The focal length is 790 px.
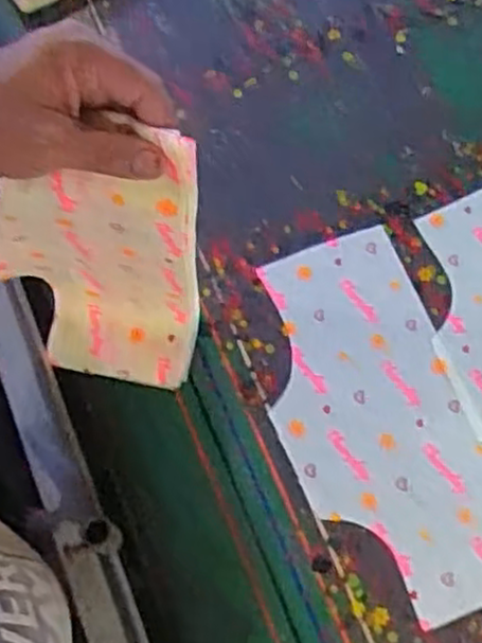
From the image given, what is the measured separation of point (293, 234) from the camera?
2.214 ft

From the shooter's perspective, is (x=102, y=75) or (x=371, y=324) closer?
(x=102, y=75)

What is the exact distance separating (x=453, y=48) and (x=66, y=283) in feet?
1.413

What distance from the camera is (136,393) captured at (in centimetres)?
63.4

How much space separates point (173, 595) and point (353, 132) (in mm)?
420

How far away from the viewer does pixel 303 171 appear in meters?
0.693

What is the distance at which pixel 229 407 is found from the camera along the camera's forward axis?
63.4cm

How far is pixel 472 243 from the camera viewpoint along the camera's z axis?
677 millimetres

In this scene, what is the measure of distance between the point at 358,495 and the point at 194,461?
0.427 ft

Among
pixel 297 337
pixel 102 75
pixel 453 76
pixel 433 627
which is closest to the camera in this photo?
pixel 102 75

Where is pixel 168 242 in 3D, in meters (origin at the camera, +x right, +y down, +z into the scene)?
(-0.044, -0.049, 0.479)

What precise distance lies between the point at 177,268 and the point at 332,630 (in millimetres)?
290

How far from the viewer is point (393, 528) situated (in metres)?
0.606

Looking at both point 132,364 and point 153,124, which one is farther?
point 132,364

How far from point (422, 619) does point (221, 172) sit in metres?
0.394

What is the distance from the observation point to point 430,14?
29.45 inches

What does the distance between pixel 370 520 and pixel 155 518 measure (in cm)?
16.5

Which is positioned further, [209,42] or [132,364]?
[209,42]

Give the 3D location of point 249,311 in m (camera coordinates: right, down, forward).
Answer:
(0.007, -0.009, 0.654)

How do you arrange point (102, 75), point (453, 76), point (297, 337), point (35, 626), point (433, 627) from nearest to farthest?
1. point (102, 75)
2. point (35, 626)
3. point (433, 627)
4. point (297, 337)
5. point (453, 76)

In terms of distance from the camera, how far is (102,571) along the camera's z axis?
23.05 inches

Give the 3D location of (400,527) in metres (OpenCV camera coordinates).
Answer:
(0.122, 0.156, 0.606)

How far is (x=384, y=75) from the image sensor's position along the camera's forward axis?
0.725 m
